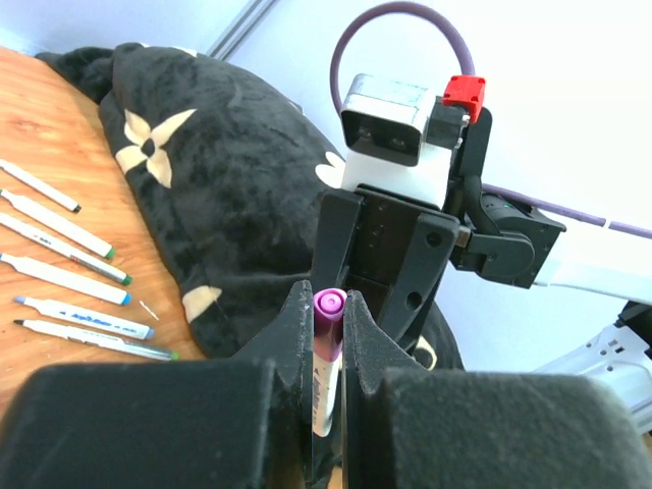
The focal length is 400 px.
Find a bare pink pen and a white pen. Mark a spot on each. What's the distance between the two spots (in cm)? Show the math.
Bare pink pen: pixel (329, 301), depth ≈ 12.8 cm
White pen: pixel (71, 333), depth ≈ 31.2 cm
Offset in the image plane ≈ 21.2 cm
Depth offset = 31.2 - 12.8 = 18.4 cm
Distance = sqrt(offset in the image plane^2 + depth offset^2) = sqrt(21.2^2 + 18.4^2) = 28.1 cm
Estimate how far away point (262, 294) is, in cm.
40.6
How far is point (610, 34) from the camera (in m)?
0.62
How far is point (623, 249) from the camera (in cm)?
31.8
